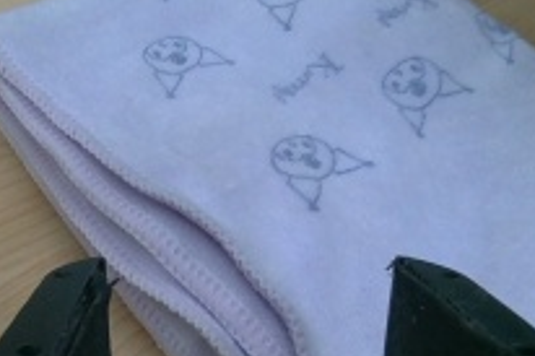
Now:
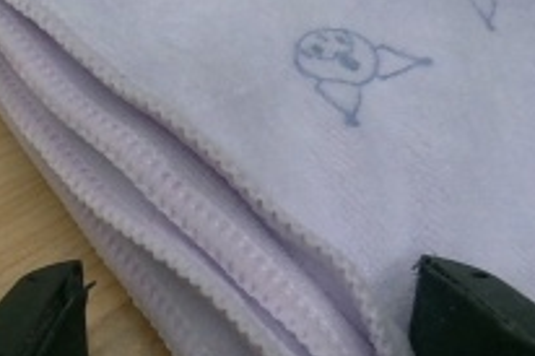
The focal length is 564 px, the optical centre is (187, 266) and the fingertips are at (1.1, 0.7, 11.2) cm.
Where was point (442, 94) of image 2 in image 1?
[382, 187]
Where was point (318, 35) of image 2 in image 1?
[289, 141]
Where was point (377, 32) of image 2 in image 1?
[334, 138]
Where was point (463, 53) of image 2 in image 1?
[398, 156]
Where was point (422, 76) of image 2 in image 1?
[366, 173]
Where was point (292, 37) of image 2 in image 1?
[269, 143]
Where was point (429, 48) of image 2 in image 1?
[372, 153]
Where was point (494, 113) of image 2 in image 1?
[423, 197]
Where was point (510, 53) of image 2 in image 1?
[435, 154]
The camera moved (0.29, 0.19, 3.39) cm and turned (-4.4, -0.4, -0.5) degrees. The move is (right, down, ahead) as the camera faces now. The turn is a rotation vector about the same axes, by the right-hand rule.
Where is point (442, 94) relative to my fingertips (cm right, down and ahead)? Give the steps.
Match in image 1: (382, 187)
Lens distortion: small
With the camera's turn undone = (382, 187) rotated by (4.4, 0.4, 0.5) degrees = (390, 144)
Disparity in x = 390 − 442 = -52 px
Pixels from centre = 390 − 187 = 203 px
Depth = (focal length × move right − pixels from centre × move ahead) / disparity = (564 × 0.29 − 203 × 3.39) / (-52) = (163.56 − 688.17) / (-52) = -524.61 / (-52) = 10.1 cm
Right of the camera = (x − centre x) × depth / focal length = (442 − 187) × 10.1 / 564 = 4.6 cm
Down from the camera = (y − centre y) × depth / focal length = (94 − 266) × 10.1 / 564 = -3.1 cm
Offset = (right, down, depth) − fingertips = (4.6, -3.1, 10.1) − (1.1, 0.7, 11.2) = (3.5, -3.8, -1.1) cm
Would the fingertips close on that exact spot? no
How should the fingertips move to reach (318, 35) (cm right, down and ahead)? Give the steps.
Match in image 1: (289, 141)
Lens distortion: small
With the camera's turn undone = (289, 141) rotated by (4.4, 0.4, 0.5) degrees = (296, 95)
Disparity in y = 95 − 35 = 60 px
Pixels from centre = 95 − 266 = -171 px
Depth = (focal length × move down − pixels from centre × move ahead) / disparity = (564 × 0.19 − (-171) × 3.39) / 60 = (107.16 − (-579.69)) / 60 = 686.85 / 60 = 11.4 cm
Right of the camera = (x − centre x) × depth / focal length = (318 − 187) × 11.4 / 564 = 2.6 cm
Down from the camera = (y − centre y) × depth / focal length = (35 − 266) × 11.4 / 564 = -4.7 cm
Offset = (right, down, depth) − fingertips = (2.6, -4.7, 11.4) − (1.1, 0.7, 11.2) = (1.5, -5.4, 0.2) cm
Would the fingertips close on that exact spot? no
